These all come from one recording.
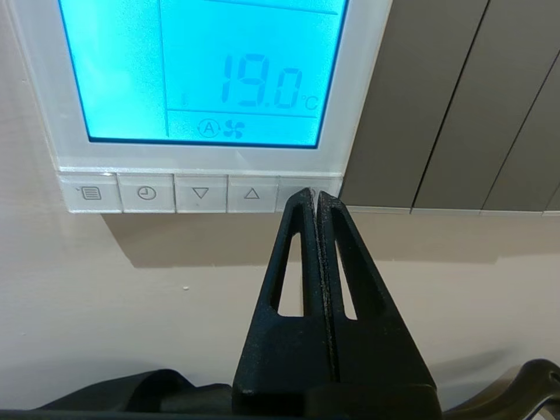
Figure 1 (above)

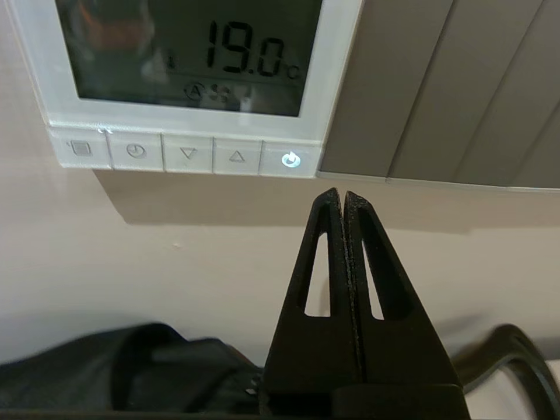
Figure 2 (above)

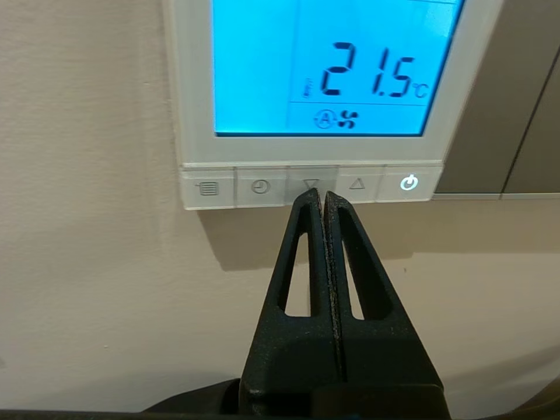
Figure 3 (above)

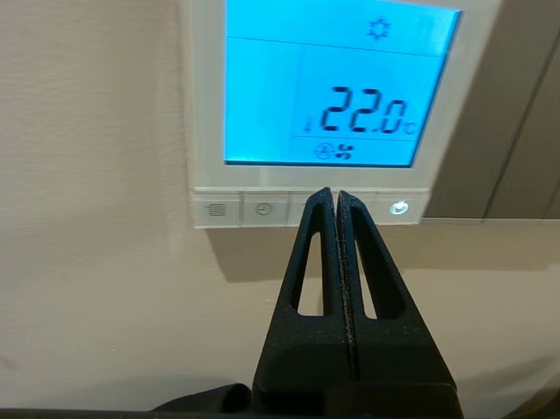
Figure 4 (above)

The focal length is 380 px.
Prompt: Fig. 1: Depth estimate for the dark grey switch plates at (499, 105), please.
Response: About 11.7cm from the camera.

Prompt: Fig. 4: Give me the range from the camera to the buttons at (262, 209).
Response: It's about 13.1cm away.

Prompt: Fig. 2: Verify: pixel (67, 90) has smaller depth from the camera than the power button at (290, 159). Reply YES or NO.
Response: YES

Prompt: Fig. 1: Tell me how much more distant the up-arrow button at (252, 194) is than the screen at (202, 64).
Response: I'd say 2.7cm.

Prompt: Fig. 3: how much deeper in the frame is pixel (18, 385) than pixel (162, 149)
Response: Pixel (18, 385) is 5.4cm farther back.

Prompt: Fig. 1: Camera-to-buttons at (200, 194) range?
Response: Estimated at 11.8cm.

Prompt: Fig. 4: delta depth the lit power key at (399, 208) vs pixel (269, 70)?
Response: About 3.3cm.

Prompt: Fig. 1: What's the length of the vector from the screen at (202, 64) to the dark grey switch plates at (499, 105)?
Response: They're about 9.0cm apart.

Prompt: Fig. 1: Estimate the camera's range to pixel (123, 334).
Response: 18.3cm.

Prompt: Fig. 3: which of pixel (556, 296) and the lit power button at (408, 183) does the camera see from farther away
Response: Pixel (556, 296) is more distant.

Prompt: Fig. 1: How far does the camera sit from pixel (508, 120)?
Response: Approximately 12.0cm.

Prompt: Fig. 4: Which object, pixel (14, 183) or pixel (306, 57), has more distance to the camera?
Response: Pixel (14, 183) is more distant.

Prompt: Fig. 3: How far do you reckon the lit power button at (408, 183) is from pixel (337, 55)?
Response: That's roughly 5.1cm.

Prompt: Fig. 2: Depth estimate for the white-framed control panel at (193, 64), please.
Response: 10.8cm.

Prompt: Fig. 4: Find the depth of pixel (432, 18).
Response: Its depth is about 10.3cm.

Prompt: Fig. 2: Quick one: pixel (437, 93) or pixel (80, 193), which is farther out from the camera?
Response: I think pixel (80, 193).

